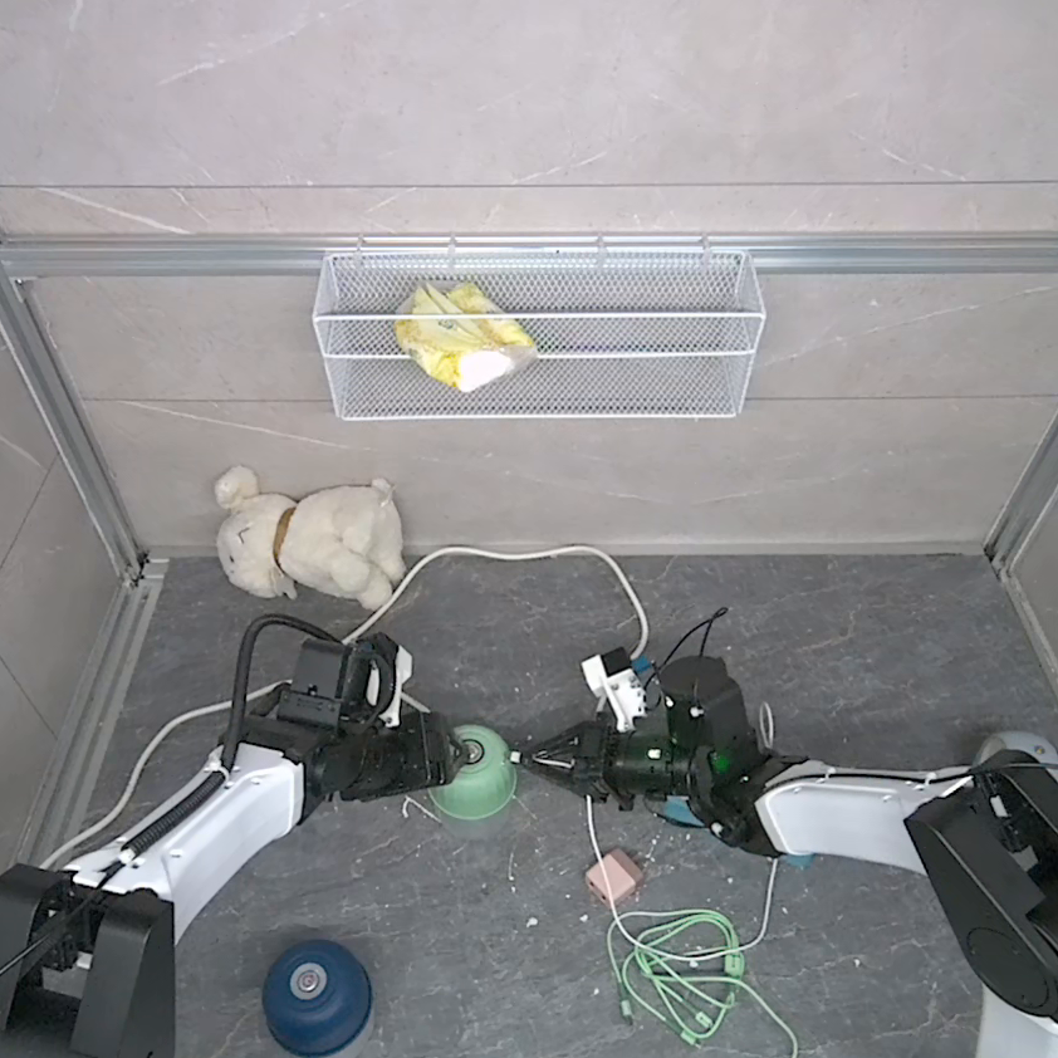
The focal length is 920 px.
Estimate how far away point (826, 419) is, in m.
1.096
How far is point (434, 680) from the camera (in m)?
1.099
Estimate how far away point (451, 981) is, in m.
0.872
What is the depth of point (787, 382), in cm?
105.6
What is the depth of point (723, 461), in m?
1.174
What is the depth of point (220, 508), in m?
1.161
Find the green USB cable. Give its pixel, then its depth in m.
(684, 965), 0.880 m
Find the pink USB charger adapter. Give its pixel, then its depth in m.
(616, 876), 0.915 m
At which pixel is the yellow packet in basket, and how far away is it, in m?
(455, 331), 0.870 m
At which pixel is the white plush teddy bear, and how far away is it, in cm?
(336, 539), 111.0 cm
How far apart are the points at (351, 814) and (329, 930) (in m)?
0.129
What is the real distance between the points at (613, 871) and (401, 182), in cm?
71.3
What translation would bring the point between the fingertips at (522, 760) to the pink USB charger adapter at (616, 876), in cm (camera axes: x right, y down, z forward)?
9.4, 11.9, 2.5
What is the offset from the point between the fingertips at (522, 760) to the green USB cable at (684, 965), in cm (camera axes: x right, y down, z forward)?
15.6, 19.5, -1.0
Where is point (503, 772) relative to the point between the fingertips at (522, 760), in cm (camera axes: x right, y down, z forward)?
-1.8, 1.2, 0.4
